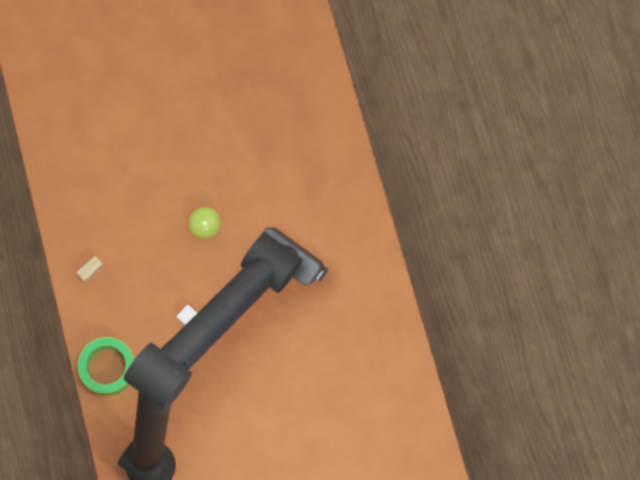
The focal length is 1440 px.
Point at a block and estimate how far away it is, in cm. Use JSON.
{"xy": [90, 269], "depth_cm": 280.8}
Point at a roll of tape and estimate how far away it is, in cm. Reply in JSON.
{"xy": [88, 357], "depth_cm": 275.2}
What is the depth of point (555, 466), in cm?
349.8
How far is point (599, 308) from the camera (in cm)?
359.1
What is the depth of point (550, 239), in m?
3.63
